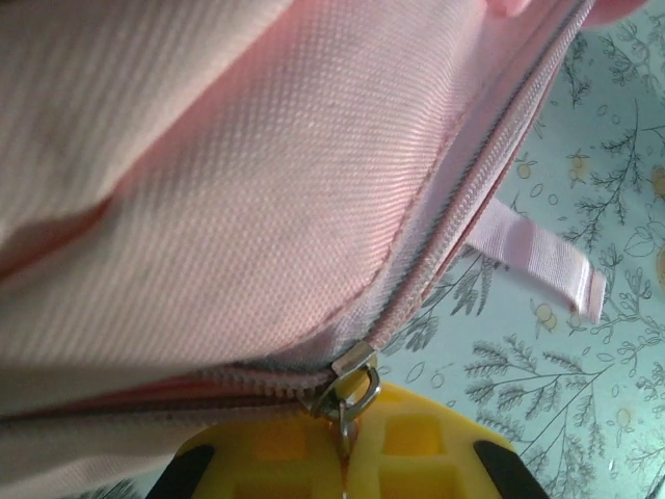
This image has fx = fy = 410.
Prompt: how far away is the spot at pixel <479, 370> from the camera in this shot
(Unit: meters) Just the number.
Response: 0.182

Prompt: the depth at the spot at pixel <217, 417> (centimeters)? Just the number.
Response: 7.2

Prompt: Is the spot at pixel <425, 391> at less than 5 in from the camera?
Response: no

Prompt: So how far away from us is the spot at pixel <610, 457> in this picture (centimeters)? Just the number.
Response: 19.7

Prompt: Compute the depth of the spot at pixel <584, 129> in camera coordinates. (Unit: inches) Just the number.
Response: 9.2

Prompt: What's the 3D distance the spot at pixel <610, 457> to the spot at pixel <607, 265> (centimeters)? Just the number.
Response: 9.7

